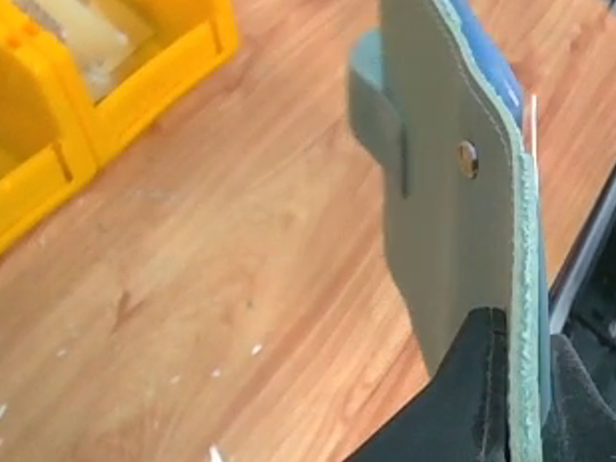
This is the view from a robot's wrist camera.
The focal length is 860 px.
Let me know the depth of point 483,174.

approx. 13.9 cm

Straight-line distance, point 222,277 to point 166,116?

approx. 10.2 cm

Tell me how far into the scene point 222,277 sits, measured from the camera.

approx. 50.5 cm

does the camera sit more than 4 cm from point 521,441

yes

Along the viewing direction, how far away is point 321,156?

approx. 56.4 cm

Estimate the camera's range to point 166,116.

approx. 53.4 cm

